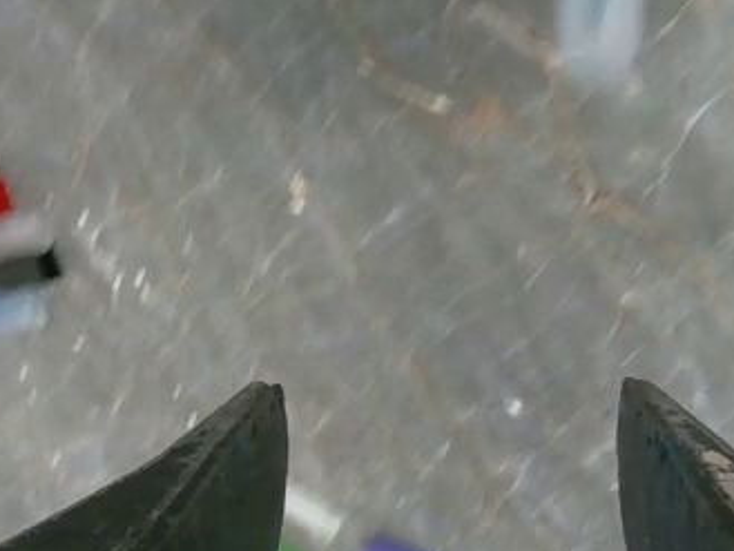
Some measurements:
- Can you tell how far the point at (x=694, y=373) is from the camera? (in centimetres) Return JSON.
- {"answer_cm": 31.8}
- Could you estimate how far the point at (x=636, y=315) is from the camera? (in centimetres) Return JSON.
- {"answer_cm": 31.9}
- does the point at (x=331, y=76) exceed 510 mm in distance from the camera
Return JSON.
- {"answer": false}
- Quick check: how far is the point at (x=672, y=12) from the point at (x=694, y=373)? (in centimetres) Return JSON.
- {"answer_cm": 11.9}
